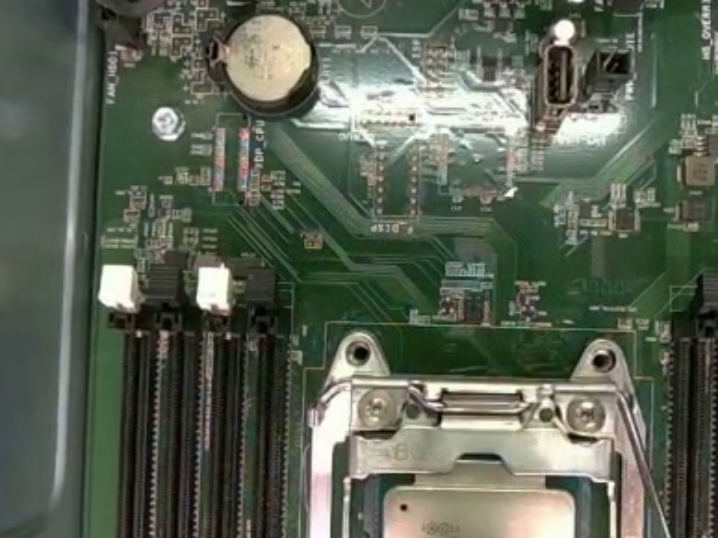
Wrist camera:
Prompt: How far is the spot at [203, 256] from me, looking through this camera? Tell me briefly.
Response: In camera coordinates, the spot at [203, 256] has a depth of 17 cm.

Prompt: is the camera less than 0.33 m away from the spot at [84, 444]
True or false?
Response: true

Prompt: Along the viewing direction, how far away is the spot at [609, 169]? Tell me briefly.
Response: The range from the camera to the spot at [609, 169] is 17 cm.

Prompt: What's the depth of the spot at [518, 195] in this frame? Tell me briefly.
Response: The spot at [518, 195] lies at roughly 17 cm from the camera.

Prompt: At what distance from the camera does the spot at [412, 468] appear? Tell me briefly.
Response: Relative to the camera, the spot at [412, 468] sits at a depth of 16 cm.

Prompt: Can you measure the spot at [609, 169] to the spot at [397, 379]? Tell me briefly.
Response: The spot at [609, 169] and the spot at [397, 379] are 7 cm apart.

